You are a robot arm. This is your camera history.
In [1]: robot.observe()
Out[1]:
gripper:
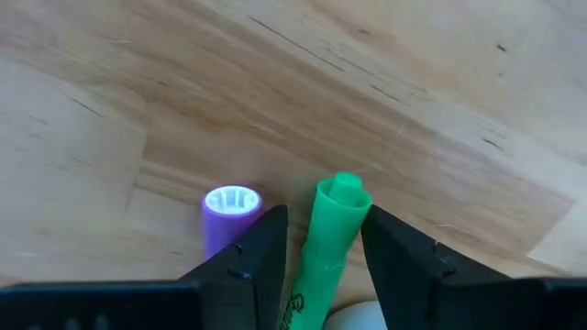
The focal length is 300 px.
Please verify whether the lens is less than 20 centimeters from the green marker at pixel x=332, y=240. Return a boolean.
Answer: true
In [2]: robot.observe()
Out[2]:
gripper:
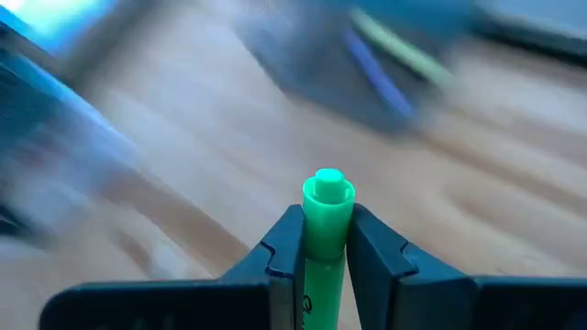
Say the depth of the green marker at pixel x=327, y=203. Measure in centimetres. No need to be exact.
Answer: 9
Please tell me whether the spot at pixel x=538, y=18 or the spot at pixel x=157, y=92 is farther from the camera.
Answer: spot at pixel x=157, y=92
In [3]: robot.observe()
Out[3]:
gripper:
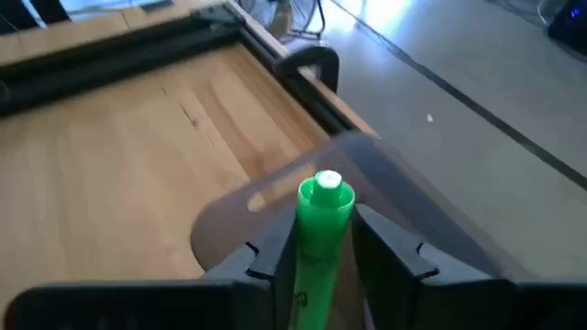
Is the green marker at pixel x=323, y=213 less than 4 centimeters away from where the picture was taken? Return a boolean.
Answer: false
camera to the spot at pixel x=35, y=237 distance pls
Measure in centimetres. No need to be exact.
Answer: 24
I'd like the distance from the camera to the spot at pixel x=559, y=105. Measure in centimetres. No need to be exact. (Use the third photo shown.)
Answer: 167
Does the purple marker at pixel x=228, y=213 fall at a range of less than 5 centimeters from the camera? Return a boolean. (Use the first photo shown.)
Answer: false
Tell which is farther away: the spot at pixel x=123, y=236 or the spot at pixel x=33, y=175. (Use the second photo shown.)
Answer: spot at pixel x=33, y=175
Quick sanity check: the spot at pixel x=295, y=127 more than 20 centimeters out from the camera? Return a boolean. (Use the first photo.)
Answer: false
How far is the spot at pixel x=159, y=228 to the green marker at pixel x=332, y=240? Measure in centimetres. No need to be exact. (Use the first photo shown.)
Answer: 6
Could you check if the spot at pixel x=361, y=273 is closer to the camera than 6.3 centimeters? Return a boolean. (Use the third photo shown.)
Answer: false
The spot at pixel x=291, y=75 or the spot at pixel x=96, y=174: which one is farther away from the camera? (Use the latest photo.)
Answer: spot at pixel x=291, y=75
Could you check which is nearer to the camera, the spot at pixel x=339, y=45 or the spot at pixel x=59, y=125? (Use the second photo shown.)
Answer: spot at pixel x=339, y=45
